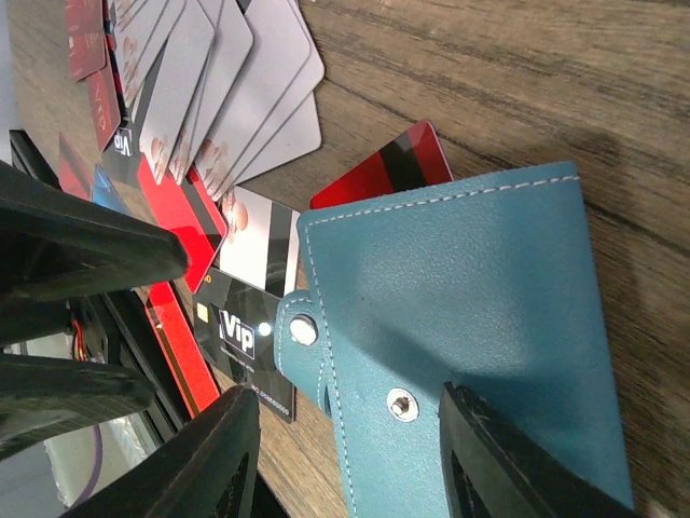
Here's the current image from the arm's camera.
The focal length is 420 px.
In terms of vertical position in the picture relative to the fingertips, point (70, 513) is further down.
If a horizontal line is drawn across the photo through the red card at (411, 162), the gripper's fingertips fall below it.
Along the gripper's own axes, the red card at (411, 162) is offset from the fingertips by 0.016 m to the right, 0.047 m up and 0.044 m forward.
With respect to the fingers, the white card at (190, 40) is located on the left.
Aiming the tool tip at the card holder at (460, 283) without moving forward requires 0.023 m to the right and 0.029 m up.
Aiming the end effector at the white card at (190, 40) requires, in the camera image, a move up.
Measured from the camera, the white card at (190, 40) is 0.179 m away.
